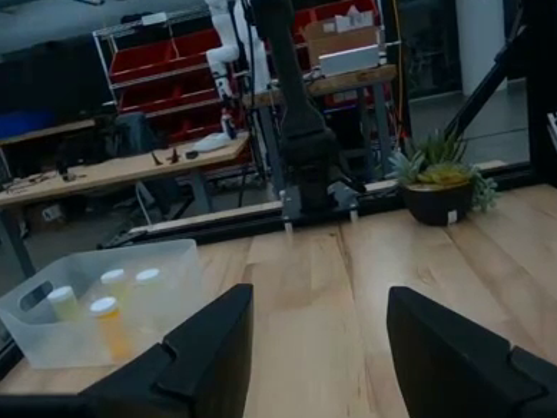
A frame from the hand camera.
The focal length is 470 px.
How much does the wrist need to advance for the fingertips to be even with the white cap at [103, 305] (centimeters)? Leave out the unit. 31.3
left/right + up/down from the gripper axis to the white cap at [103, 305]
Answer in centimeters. left: 19.5 and down: 17.3
